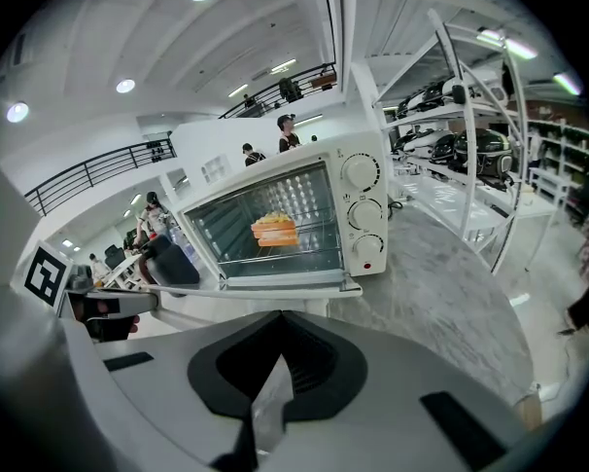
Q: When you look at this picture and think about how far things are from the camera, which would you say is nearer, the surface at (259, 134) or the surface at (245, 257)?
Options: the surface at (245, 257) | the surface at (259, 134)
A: the surface at (245, 257)
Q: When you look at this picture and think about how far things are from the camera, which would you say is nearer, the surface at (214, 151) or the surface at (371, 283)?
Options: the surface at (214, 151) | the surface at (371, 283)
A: the surface at (371, 283)
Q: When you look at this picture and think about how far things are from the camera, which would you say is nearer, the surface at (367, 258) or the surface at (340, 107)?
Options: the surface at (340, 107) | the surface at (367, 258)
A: the surface at (367, 258)
